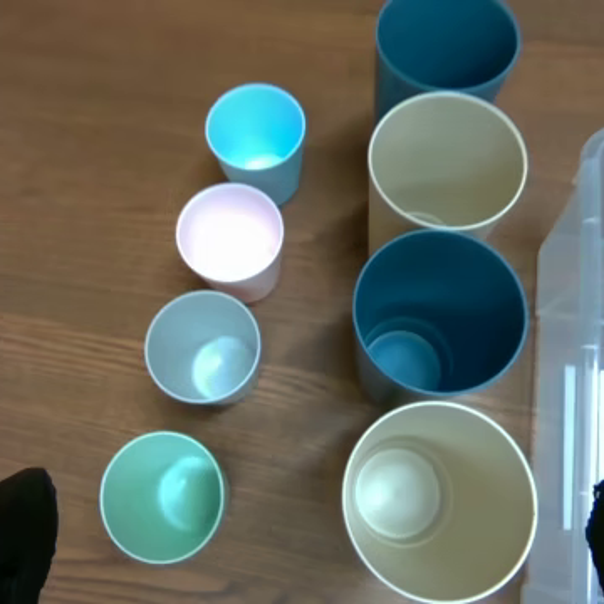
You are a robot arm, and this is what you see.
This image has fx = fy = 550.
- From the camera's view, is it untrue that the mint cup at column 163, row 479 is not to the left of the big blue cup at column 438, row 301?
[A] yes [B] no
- [A]
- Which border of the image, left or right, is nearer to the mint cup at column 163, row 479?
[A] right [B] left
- [B]
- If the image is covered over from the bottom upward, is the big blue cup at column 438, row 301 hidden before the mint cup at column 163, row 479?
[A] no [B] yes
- [A]
